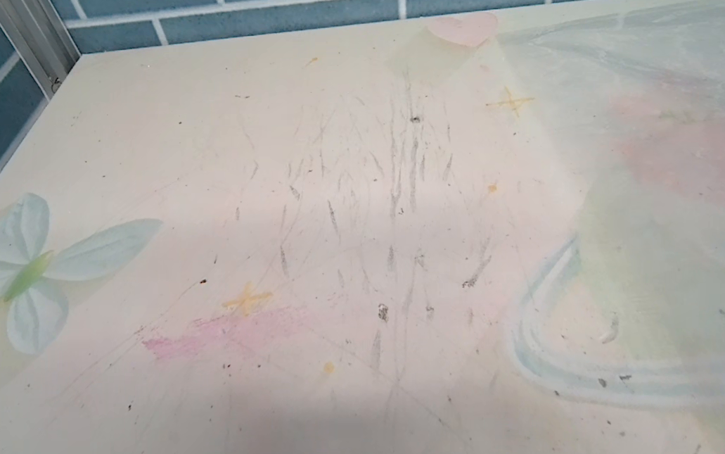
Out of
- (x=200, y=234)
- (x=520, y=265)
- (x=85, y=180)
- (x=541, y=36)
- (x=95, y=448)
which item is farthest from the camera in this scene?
(x=541, y=36)

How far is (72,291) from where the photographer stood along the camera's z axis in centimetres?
23.5

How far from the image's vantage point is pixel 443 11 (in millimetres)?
389

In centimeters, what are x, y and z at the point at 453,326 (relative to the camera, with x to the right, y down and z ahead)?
(3.8, 4.0, 20.0)

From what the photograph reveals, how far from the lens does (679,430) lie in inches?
6.50

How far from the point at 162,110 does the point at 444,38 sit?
0.682ft

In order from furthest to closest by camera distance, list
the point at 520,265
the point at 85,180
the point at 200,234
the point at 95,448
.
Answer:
the point at 85,180
the point at 200,234
the point at 520,265
the point at 95,448

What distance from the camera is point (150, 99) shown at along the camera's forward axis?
0.342m

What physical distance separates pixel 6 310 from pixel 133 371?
8.3 cm

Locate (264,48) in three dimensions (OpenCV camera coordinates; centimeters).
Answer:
(-7.7, -12.9, 37.3)

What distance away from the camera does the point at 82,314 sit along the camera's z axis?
22.5cm

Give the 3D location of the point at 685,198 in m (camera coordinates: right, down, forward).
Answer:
(0.159, -0.013, 0.231)

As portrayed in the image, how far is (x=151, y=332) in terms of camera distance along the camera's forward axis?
21.4 cm

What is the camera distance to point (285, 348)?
20.2cm

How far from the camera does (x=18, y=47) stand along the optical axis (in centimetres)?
39.4

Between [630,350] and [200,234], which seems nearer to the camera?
[630,350]

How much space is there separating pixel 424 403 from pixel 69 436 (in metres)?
0.141

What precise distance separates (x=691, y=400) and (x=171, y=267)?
0.229 meters

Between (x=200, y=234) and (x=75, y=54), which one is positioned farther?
(x=75, y=54)

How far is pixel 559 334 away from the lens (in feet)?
0.632

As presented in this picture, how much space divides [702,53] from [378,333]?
0.280m

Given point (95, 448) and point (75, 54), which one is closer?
point (95, 448)
